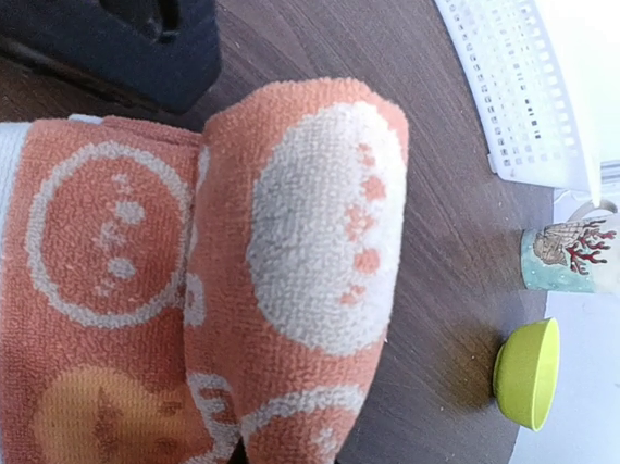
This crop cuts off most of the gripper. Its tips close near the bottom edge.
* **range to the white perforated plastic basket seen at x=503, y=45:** 249mm
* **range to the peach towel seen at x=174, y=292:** 101mm
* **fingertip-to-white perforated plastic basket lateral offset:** 197mm right
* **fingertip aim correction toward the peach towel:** 31mm left, then 36mm up
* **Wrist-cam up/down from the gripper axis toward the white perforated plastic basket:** Up
